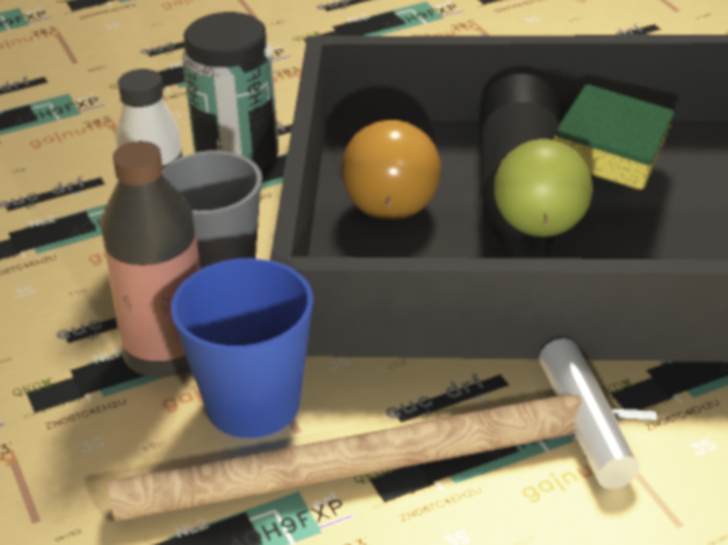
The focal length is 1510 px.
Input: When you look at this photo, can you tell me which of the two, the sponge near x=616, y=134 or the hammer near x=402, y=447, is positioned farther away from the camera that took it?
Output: sponge
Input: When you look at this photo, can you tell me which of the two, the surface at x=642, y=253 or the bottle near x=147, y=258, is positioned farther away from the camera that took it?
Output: surface at x=642, y=253
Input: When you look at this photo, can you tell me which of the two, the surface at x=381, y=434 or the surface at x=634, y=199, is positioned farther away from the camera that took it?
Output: surface at x=634, y=199
